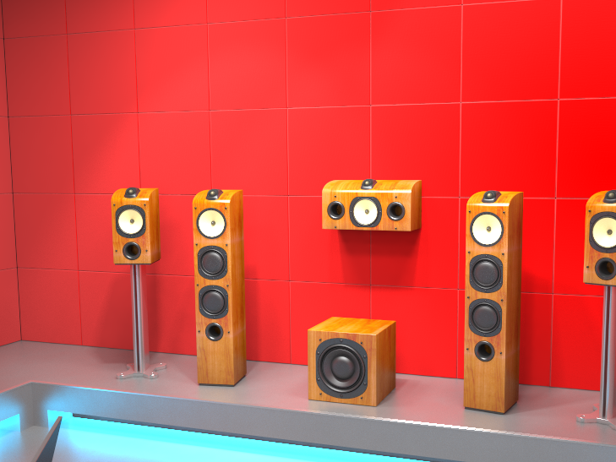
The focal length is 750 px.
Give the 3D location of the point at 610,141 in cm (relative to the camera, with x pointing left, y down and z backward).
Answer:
(-151, -45, -367)

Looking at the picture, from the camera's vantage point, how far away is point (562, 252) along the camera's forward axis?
3.80m

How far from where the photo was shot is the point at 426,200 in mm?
4059

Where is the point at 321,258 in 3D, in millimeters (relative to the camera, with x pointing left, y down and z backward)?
(-79, 157, -4320)

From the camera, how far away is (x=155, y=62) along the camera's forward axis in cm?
463

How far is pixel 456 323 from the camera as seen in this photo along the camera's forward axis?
4.04 metres

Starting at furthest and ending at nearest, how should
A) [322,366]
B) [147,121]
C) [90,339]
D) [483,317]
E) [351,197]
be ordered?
[90,339], [147,121], [351,197], [322,366], [483,317]

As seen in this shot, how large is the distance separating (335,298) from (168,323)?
3.73 feet

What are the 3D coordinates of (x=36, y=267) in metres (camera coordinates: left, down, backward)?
(1.80, 0.25, -5.11)

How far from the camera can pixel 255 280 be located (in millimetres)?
4495

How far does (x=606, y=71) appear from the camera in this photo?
12.0 feet

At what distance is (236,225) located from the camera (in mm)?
4021

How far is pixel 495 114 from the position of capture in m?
3.88

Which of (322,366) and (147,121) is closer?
(322,366)

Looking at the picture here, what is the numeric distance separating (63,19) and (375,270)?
8.35 feet

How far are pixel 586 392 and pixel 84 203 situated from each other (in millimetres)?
3253

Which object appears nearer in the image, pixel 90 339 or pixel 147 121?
pixel 147 121

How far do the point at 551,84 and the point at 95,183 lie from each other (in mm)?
2840

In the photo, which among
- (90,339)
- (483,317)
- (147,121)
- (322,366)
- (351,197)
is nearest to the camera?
(483,317)

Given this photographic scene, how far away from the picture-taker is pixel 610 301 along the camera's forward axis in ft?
10.7

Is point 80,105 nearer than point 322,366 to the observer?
No

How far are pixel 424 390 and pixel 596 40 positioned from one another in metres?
1.97

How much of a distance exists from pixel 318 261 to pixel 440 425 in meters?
1.34
